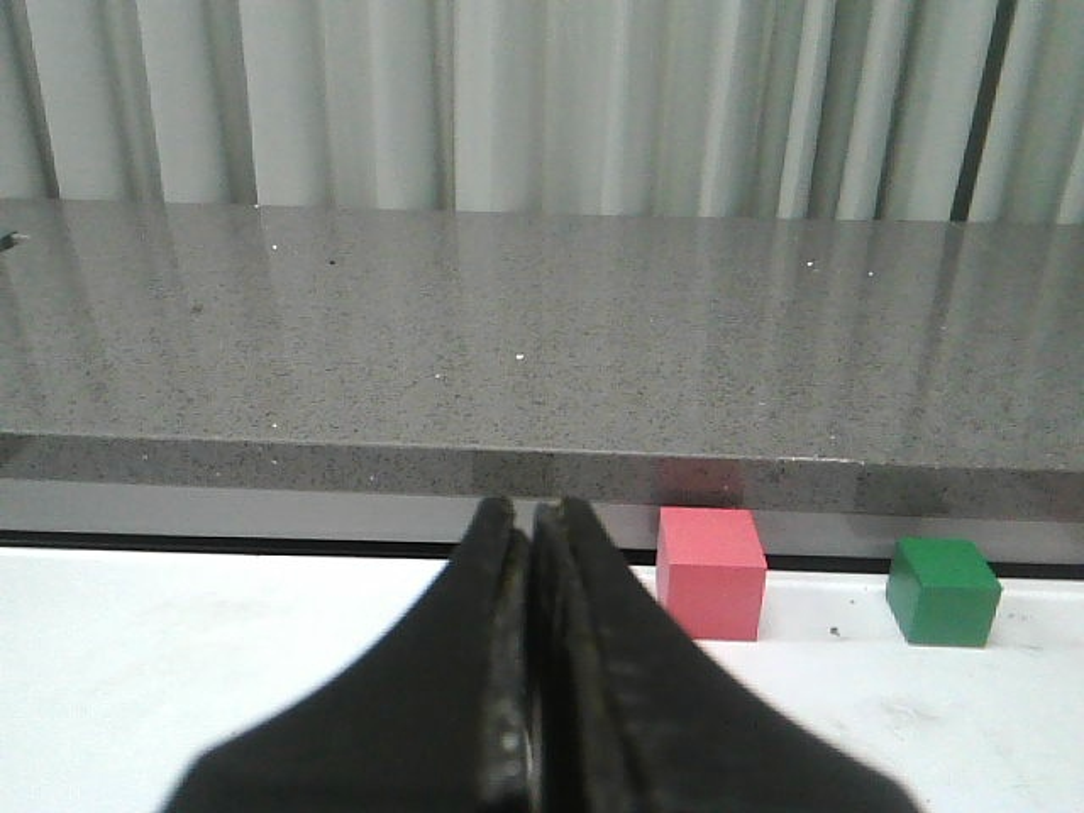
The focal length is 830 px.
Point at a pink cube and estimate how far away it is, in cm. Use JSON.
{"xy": [708, 568], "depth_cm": 50.9}
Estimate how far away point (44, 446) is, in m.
0.58
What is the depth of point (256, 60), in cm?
106.7
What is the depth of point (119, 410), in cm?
60.6
